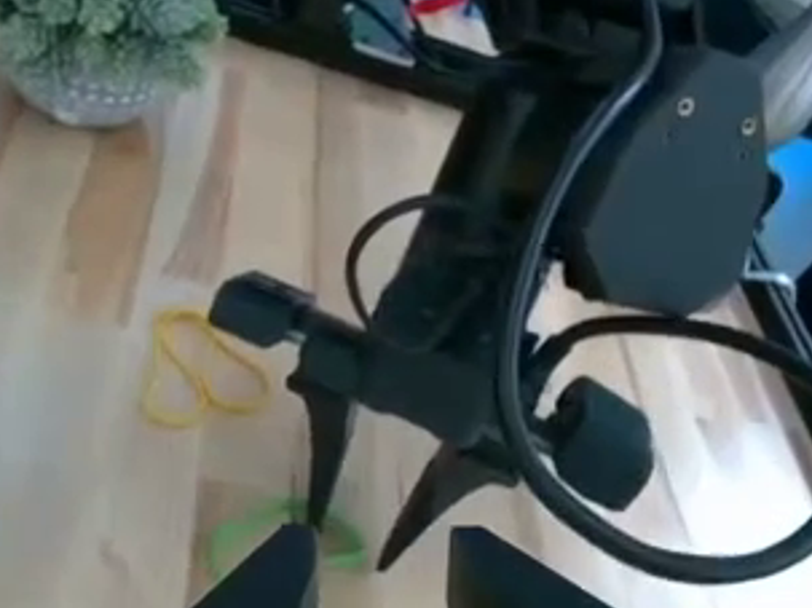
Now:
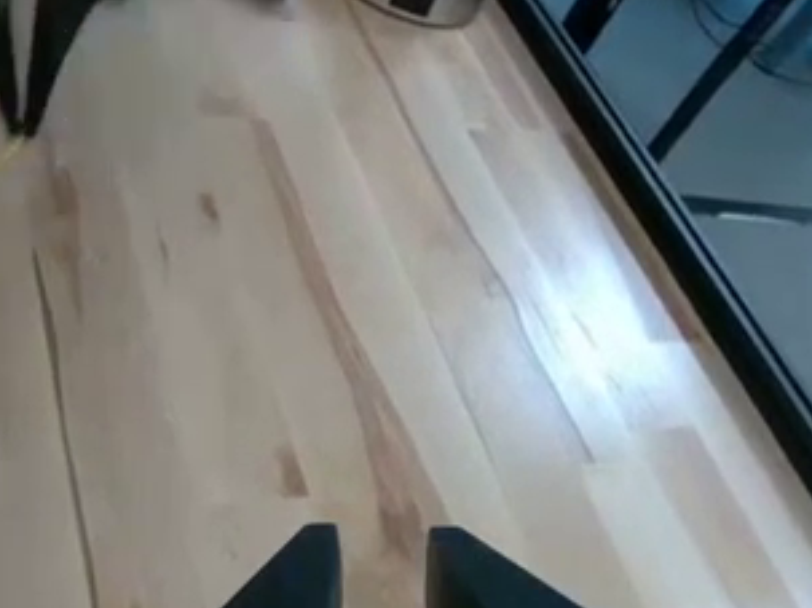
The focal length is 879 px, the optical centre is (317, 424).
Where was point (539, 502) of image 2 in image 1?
out of view
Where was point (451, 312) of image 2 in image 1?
[651, 599]
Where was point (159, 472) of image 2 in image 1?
out of view
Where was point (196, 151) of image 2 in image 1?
hidden
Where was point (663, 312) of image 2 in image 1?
out of view
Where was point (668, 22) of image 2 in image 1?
out of view
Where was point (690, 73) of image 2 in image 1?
out of view
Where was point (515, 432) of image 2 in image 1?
out of view
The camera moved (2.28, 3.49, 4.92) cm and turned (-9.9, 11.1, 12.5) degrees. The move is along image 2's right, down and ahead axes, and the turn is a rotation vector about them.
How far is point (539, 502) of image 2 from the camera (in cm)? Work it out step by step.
Same point in image 1: out of view, so can't triangulate
Depth ≈ 37.5 cm
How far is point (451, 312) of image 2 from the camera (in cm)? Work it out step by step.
Same point in image 1: (651, 599)
Lens distortion: small
Without the rotation = (651, 599) rotated by (9.9, -11.1, -12.5) degrees = (477, 387)
Disparity in y = 387 − 312 = 75 px
Pixels from centre = 387 − 424 = -37 px
Depth = (focal length × move down − pixels from centre × move ahead) ÷ disparity = (879 × 3.49 − (-37) × 4.92) ÷ 75 = (3067.71 − (-182.04)) ÷ 75 = 3249.75 ÷ 75 = 43.3 cm
